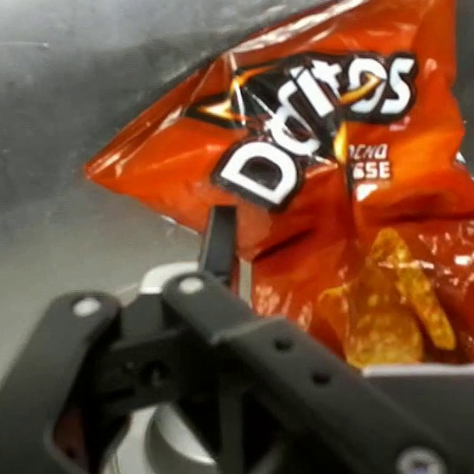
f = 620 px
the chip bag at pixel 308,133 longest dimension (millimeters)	113
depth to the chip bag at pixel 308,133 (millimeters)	179
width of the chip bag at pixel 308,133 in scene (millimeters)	64
